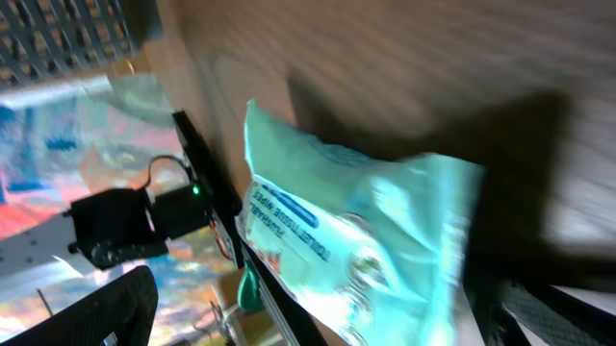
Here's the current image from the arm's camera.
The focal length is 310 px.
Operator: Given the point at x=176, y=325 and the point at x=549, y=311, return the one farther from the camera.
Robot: the point at x=176, y=325
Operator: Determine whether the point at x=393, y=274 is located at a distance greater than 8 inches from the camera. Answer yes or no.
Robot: no
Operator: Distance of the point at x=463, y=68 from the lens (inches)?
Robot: about 3.1 inches
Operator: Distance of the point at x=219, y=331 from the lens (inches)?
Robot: about 63.2 inches
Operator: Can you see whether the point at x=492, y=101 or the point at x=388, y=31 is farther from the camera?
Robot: the point at x=388, y=31
